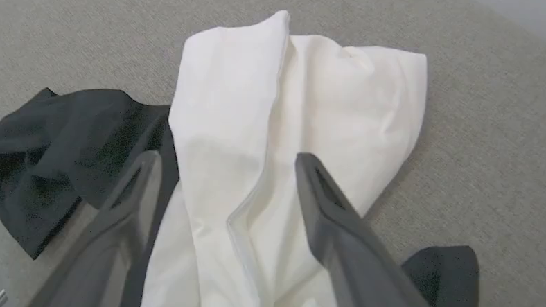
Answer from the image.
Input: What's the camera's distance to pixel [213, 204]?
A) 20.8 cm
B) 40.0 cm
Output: A
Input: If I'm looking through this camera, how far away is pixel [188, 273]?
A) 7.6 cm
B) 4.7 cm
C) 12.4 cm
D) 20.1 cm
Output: D
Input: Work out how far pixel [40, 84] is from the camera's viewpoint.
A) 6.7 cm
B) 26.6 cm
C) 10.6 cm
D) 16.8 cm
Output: B
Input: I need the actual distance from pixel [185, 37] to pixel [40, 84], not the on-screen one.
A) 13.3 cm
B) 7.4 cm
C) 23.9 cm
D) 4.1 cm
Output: A
